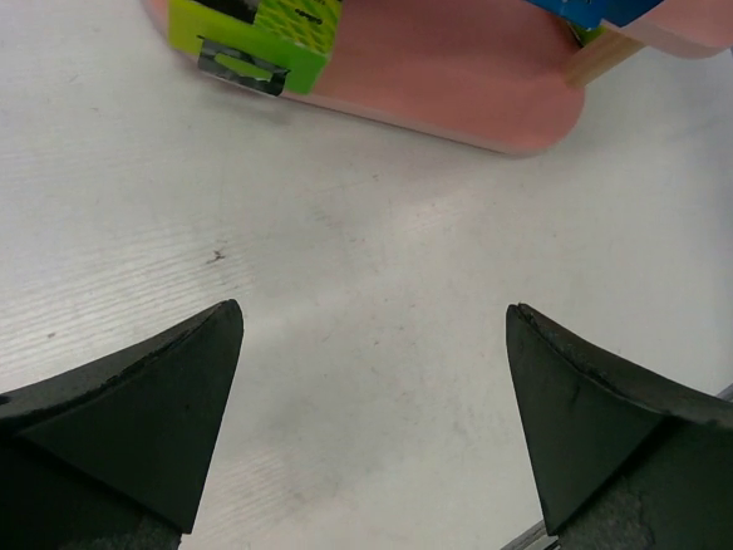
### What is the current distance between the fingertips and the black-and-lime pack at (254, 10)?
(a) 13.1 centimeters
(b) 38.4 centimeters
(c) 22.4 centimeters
c

